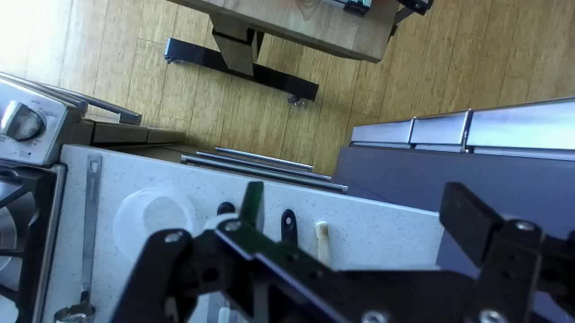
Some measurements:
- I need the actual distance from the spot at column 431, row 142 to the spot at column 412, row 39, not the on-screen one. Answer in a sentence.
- The straight-line distance between the spot at column 431, row 142 and the spot at column 412, row 39 is 0.89 m.
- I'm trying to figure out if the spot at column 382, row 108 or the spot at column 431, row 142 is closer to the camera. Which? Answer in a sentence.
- Looking at the spot at column 382, row 108 and the spot at column 431, row 142, what sits nearer the lens is the spot at column 431, row 142.
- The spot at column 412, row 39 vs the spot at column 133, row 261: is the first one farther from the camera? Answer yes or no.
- Yes.
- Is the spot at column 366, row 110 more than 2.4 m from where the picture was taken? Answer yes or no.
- No.
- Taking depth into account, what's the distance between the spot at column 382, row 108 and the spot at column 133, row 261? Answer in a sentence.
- Measured in 3D, the distance from the spot at column 382, row 108 to the spot at column 133, row 261 is 1.27 m.
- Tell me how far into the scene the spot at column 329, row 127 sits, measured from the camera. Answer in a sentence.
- The spot at column 329, row 127 is at a depth of 1.51 m.
